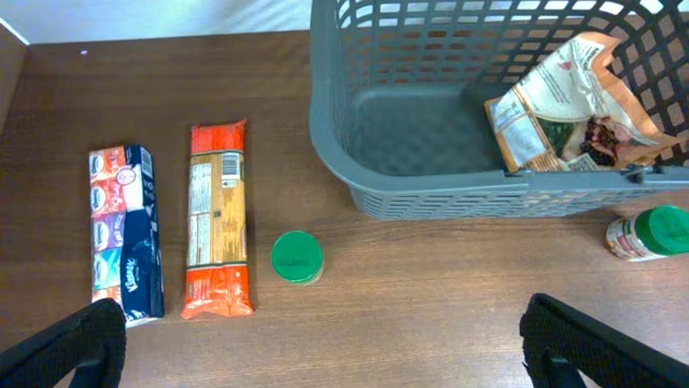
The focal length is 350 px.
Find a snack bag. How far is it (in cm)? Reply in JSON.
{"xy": [216, 259], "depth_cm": 50.3}
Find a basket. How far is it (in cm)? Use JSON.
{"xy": [415, 58], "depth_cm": 52.6}
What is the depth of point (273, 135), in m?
0.599
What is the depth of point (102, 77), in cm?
63.9
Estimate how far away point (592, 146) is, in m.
0.421
